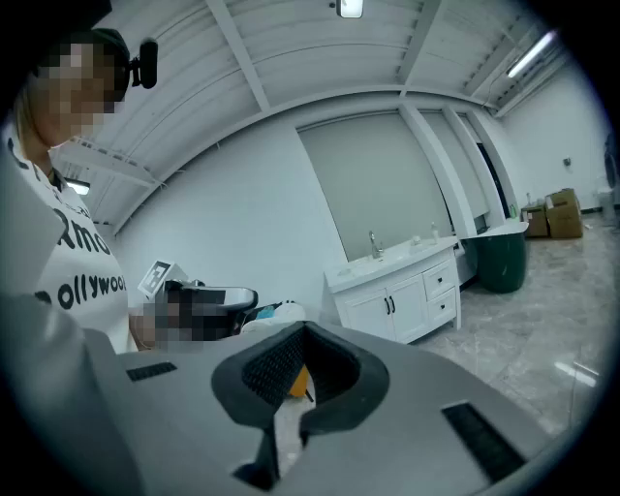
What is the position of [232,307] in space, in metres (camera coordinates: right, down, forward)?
(-0.086, 0.065, 0.149)

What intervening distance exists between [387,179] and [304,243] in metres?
1.231

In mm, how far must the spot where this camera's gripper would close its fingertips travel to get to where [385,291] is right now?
941

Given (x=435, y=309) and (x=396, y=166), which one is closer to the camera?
(x=435, y=309)

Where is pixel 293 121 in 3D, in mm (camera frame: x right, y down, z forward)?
(-182, -1533, 1410)

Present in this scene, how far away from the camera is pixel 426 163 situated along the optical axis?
1.454m

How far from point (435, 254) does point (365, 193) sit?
98.5 cm

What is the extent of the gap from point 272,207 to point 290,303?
3.107 ft

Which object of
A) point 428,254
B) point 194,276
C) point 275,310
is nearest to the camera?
point 428,254

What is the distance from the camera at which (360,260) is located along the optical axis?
52.63 inches

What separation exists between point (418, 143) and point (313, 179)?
5.398ft

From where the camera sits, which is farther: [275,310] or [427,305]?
[275,310]

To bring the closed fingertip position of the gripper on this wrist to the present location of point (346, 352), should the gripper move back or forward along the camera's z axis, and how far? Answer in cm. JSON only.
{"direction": "back", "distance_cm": 3.9}

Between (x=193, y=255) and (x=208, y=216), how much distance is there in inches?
19.56

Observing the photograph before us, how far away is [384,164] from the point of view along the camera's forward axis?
149.8cm

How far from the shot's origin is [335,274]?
122.6 cm

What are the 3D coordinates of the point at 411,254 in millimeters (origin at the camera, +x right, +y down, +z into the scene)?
(898, 38, 1124)

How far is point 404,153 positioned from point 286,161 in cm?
149.6

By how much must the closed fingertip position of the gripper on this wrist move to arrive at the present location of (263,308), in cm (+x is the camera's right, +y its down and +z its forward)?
(-42.4, 51.6, 122.8)

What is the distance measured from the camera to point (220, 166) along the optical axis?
1.466 m

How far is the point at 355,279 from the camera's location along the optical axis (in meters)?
0.855

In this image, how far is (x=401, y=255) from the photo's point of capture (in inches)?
46.12

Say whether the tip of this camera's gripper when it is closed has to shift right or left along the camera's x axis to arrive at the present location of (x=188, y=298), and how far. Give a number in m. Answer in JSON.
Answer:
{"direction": "left", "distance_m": 0.138}

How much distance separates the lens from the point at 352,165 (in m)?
1.524

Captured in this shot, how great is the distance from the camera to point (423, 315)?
847 millimetres

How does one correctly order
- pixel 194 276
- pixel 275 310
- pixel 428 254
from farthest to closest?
pixel 194 276 > pixel 275 310 > pixel 428 254

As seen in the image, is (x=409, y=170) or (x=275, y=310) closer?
(x=275, y=310)
